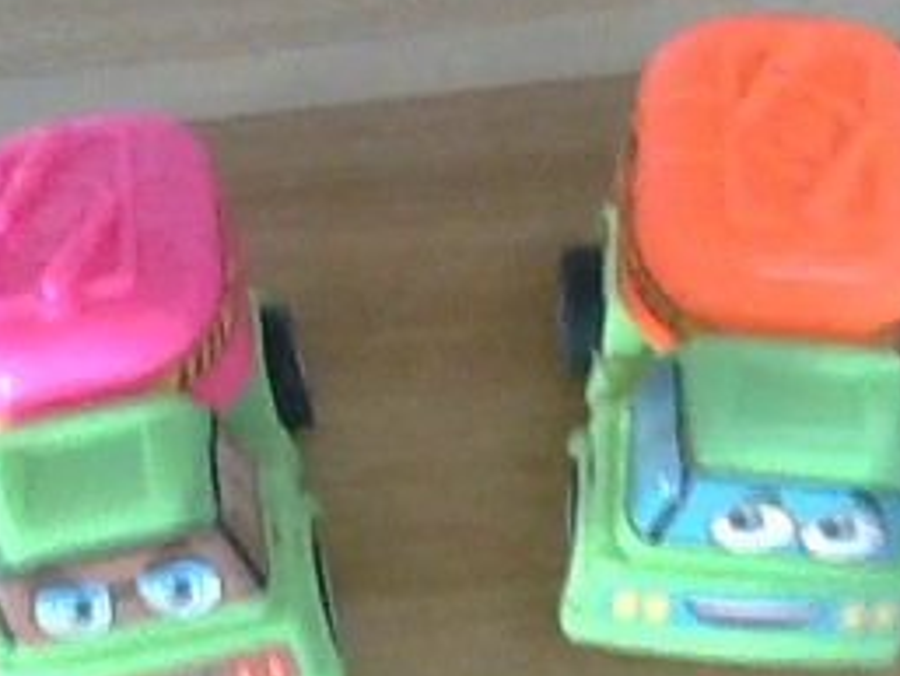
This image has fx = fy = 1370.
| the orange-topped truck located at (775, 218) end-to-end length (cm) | 5 |
